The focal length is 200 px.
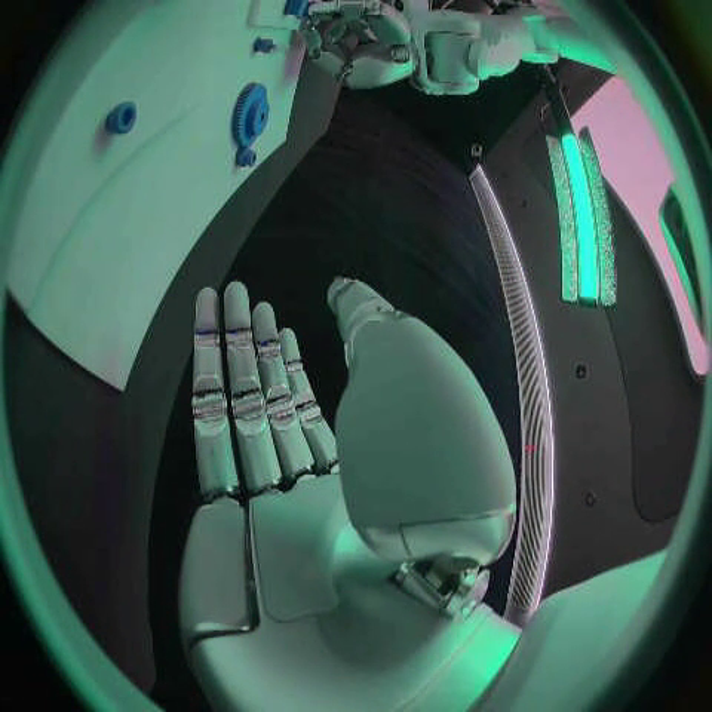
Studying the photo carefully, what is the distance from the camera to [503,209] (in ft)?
4.288

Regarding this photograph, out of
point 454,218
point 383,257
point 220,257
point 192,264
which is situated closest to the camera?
point 192,264

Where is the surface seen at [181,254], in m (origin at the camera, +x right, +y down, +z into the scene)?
(-0.169, -0.082, 0.149)

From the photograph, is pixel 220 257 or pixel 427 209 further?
pixel 427 209

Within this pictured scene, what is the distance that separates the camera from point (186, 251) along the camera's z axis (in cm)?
15.5

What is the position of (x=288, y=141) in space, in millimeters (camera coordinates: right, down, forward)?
(-125, -349, 307)

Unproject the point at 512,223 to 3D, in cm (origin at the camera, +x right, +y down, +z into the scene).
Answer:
(137.3, -89.8, 121.3)

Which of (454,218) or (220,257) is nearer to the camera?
(220,257)

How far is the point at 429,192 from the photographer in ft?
3.928

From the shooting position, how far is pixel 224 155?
0.485ft

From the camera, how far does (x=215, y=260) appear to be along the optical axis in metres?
0.242

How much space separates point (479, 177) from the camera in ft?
5.373

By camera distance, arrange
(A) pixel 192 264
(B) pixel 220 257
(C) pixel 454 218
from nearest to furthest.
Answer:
(A) pixel 192 264
(B) pixel 220 257
(C) pixel 454 218

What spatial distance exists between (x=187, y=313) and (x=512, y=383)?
1.450 metres

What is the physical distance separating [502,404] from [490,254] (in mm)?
1000

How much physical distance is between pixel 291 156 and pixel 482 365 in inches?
42.26

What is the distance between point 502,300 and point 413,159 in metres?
1.137

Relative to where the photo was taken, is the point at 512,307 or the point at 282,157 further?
the point at 512,307

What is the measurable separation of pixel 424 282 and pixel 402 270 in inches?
5.00

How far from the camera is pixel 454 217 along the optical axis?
122.9cm

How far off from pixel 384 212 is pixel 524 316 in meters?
1.070

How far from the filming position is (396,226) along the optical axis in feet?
3.072

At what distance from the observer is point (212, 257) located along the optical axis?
0.230 meters
